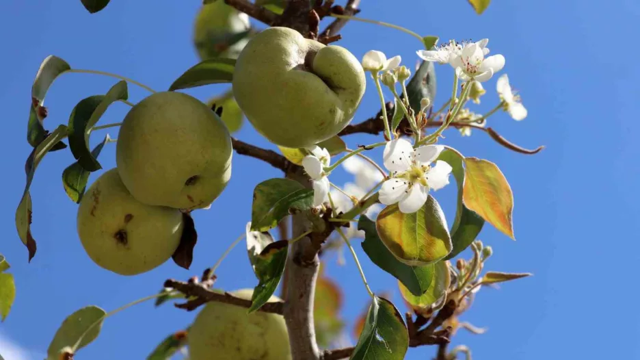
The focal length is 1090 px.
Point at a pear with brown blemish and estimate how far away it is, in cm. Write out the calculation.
Location: (125, 228)
Edges: (81, 201), (170, 256)
Size in the image = √((170 − 81)² + (256 − 201)²) = 105 px
True size ≈ 5.5 cm
Distance = focal length × true size ÷ size in the image = 1090 × 5.5 ÷ 105 = 57.1 cm
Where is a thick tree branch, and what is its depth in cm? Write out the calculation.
Location: (215, 296)
Edges: (164, 285), (282, 309)
Size in the image = √((282 − 164)² + (309 − 285)²) = 120 px
True size ≈ 7.0 cm
Distance = focal length × true size ÷ size in the image = 1090 × 7.0 ÷ 120 = 63.6 cm
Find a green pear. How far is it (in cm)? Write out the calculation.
Location: (296, 87)
Edges: (236, 68), (356, 106)
Size in the image = √((356 − 236)² + (106 − 68)²) = 126 px
True size ≈ 6.0 cm
Distance = focal length × true size ÷ size in the image = 1090 × 6.0 ÷ 126 = 51.9 cm
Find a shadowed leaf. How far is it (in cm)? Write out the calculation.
Location: (462, 213)
Edges: (452, 149), (465, 248)
Size in the image = √((465 − 452)² + (248 − 149)²) = 100 px
True size ≈ 4.9 cm
Distance = focal length × true size ÷ size in the image = 1090 × 4.9 ÷ 100 = 53.4 cm
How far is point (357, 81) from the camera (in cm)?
52.3
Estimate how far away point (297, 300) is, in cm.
61.9
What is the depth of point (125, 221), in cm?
56.4
